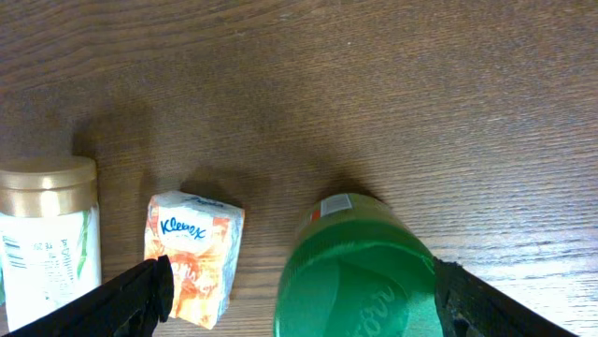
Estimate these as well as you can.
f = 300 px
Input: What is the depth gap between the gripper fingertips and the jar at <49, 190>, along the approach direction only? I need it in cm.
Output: 7.6 cm
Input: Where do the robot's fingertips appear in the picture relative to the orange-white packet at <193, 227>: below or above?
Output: below
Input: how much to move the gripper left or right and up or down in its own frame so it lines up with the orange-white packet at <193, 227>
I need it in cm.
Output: left by 5.9 cm, then down by 3.3 cm
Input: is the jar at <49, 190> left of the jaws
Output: yes
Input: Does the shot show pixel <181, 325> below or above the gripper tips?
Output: below
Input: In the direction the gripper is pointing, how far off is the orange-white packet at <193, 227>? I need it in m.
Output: 0.072 m
